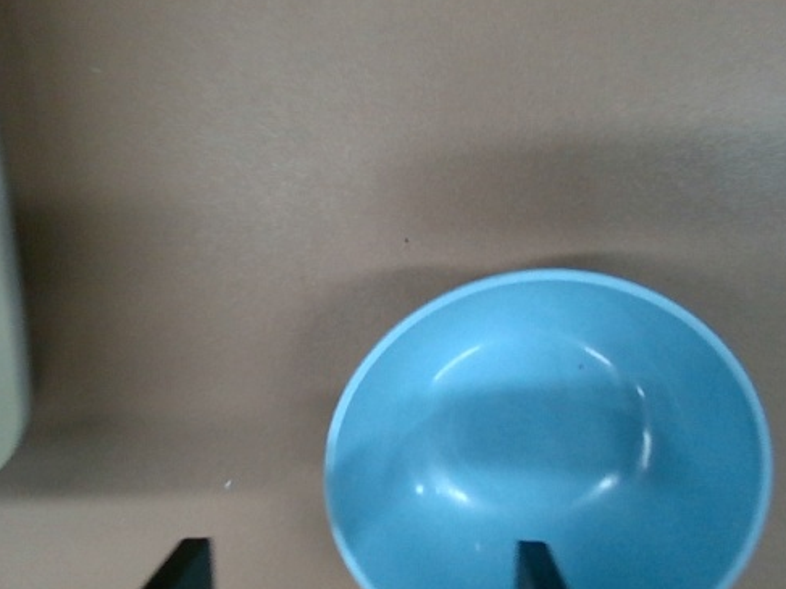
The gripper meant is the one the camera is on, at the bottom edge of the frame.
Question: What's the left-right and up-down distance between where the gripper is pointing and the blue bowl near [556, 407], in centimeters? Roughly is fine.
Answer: Right: 6cm, up: 4cm.

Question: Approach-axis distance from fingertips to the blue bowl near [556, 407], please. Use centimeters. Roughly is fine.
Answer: 6cm.

